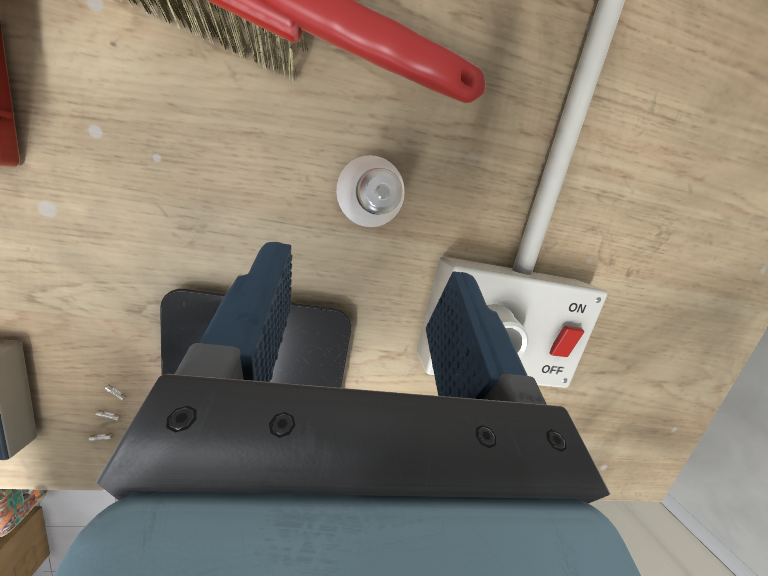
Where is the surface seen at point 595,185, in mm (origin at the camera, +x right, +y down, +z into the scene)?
(211, -102, 294)

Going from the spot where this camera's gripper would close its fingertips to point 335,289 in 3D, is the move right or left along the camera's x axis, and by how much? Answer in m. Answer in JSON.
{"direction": "left", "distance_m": 0.041}

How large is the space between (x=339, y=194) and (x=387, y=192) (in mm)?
75

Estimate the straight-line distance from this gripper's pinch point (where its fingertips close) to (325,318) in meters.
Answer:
0.159

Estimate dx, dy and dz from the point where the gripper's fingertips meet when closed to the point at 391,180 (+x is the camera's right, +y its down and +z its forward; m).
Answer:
(0.012, -0.064, 0.040)

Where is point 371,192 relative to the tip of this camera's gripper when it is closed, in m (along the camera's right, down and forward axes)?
(0.000, -0.057, 0.039)

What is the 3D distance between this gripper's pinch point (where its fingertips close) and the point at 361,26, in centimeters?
16.0

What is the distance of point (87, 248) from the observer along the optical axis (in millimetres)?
253

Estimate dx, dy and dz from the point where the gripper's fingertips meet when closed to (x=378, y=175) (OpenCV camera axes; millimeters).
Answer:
(4, -67, 39)

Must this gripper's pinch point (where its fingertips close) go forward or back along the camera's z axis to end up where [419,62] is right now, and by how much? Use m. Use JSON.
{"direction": "forward", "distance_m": 0.048}

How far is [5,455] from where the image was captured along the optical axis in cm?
26.7

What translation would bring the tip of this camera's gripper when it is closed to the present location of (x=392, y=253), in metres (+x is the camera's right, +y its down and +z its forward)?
(0.016, -0.035, 0.157)

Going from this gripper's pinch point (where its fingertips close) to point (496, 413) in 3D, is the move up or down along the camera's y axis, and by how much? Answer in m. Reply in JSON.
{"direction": "down", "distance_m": 0.028}

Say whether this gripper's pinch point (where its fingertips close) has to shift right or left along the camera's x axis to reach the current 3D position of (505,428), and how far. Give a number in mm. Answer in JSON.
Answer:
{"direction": "right", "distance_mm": 35}

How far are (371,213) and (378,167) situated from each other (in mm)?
29

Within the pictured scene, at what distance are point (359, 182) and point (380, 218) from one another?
34 mm

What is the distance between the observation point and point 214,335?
75mm

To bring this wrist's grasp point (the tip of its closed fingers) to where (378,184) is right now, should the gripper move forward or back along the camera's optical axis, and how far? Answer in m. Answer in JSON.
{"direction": "forward", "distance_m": 0.037}

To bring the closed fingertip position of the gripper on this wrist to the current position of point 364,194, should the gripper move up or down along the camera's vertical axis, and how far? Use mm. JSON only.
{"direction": "up", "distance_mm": 57}

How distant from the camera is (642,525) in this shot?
3.536ft
